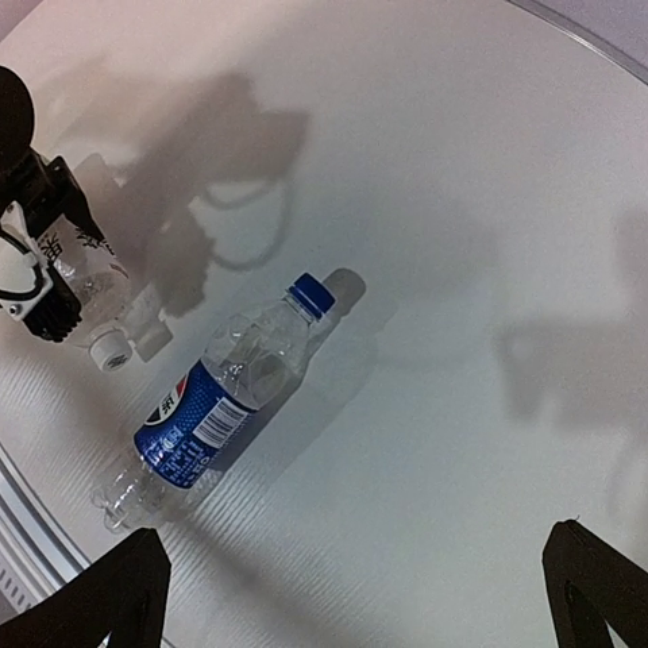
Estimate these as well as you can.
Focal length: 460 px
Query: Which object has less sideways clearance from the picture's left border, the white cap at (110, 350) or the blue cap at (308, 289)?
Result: the white cap
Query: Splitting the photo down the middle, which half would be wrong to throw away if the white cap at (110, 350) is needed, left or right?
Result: left
